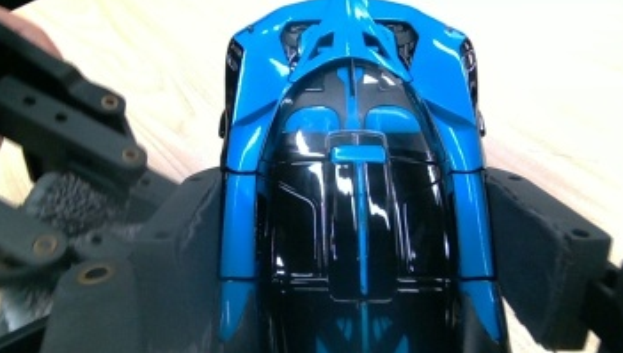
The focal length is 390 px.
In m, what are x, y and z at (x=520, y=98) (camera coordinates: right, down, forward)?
(0.145, -0.054, 0.264)

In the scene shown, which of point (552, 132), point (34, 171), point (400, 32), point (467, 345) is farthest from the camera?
point (552, 132)

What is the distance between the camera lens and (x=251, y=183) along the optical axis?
0.080m

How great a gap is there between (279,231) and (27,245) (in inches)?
2.59

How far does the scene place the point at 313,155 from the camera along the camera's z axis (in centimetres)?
8.1

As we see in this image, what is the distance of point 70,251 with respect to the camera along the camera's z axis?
10.1 cm

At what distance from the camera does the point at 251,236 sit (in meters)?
0.078

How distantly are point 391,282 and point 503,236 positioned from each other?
0.082 ft

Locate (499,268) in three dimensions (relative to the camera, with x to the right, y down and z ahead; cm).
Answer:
(3.9, 1.9, 8.0)

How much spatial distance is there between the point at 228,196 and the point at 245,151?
1.0 centimetres

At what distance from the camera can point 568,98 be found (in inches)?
10.20

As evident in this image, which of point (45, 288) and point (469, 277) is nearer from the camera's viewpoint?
point (469, 277)

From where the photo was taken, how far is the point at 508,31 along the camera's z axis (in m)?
0.303

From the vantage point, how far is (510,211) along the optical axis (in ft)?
0.250

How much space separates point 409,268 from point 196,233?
4.2 cm

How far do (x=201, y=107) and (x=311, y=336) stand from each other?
0.248 meters

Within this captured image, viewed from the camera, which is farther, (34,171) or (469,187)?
(34,171)

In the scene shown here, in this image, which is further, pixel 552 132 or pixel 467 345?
pixel 552 132

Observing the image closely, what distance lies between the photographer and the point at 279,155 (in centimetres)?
8.2

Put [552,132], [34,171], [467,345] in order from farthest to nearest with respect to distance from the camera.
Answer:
[552,132], [34,171], [467,345]

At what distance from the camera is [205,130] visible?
0.282m

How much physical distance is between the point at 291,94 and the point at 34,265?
2.97 inches

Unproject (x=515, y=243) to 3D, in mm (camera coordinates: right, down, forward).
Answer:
(40, 13, 75)
